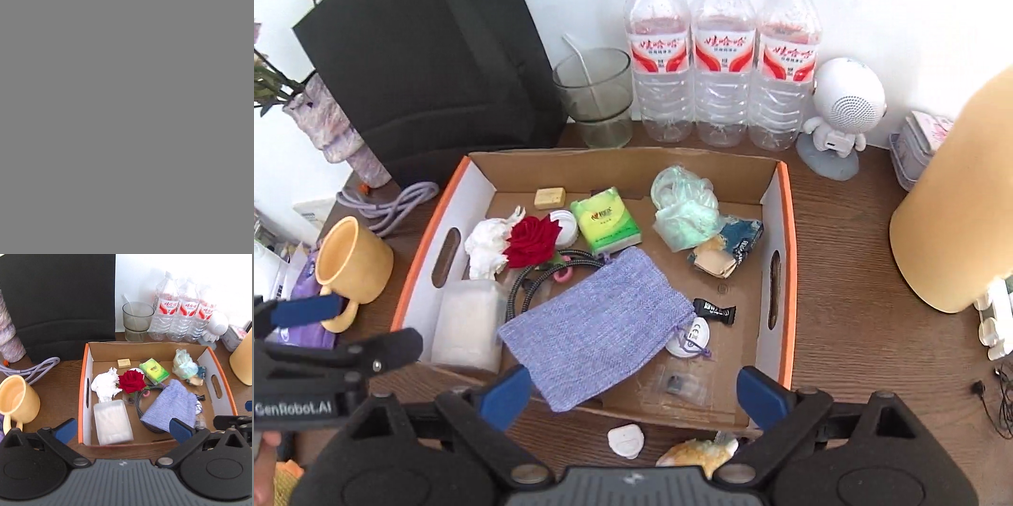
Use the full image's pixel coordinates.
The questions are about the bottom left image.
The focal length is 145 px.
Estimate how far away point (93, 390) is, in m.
0.328
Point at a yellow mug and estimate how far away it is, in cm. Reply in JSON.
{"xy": [17, 399], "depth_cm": 29.9}
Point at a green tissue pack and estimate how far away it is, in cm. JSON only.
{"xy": [153, 371], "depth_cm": 35.1}
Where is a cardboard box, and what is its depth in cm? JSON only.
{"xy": [85, 389], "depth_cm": 28.5}
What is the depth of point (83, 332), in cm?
32.4
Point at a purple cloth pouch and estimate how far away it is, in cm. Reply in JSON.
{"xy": [170, 407], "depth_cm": 28.9}
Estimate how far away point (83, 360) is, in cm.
29.8
